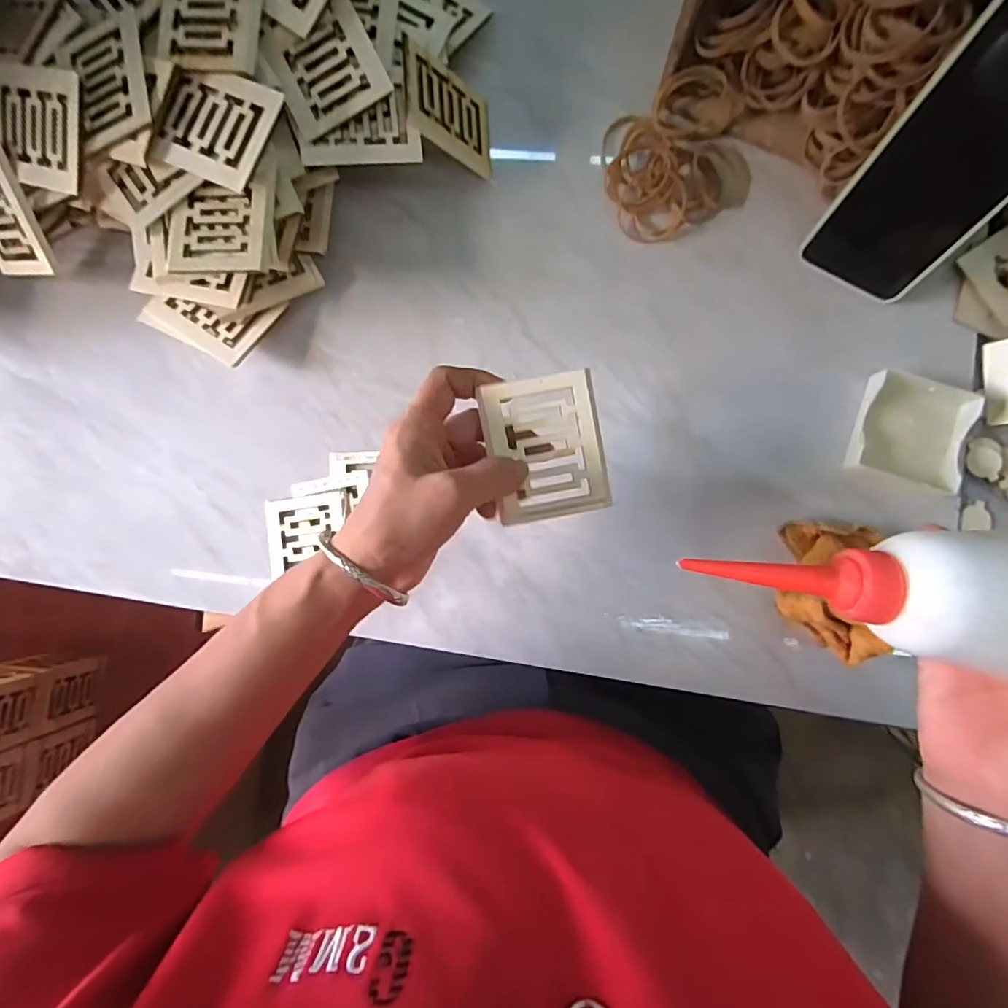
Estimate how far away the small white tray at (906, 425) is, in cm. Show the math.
Endpoints: (866, 385), (980, 418)
Real span ≈ 8.6 cm
Span in the image = √((980 − 866)² + (418 − 385)²) = 119 px
Focal length ≈ 520 px
Distance from the camera = focal length × real span ÷ span in the image = 520 × 8.6 ÷ 119 = 37.6 cm
